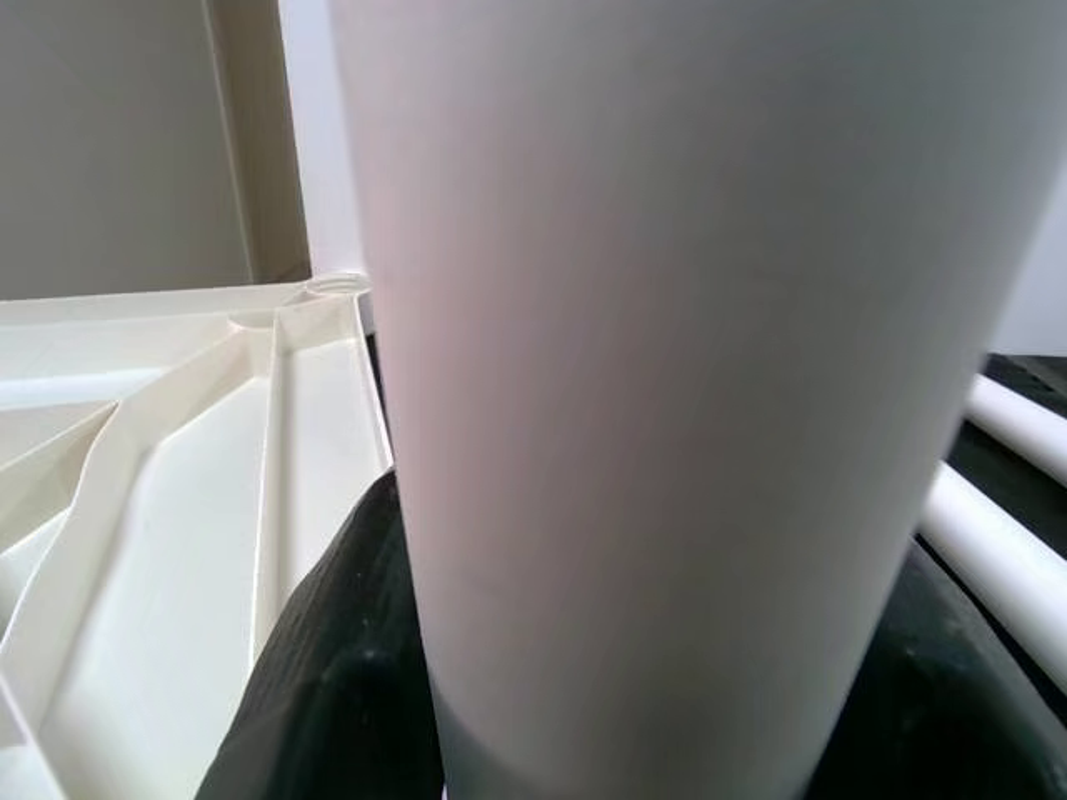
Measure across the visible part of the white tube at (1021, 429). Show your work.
Real span: about 2.9 cm
Edge pixels: (1010, 448), (1037, 406)
Span in pixels = sqrt((1037 - 1010)^2 + (448 - 406)^2) = 50 px
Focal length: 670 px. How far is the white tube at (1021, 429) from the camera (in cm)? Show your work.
Distance = focal length * real span / span in pixels = 670 * 2.9 / 50 = 38.9 cm
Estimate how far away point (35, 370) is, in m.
0.39
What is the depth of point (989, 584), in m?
0.26
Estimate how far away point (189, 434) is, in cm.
34.3
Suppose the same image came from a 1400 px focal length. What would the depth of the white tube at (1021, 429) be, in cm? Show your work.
Distance = focal length * real span / span in pixels = 1400 * 2.9 / 50 = 81.2 cm
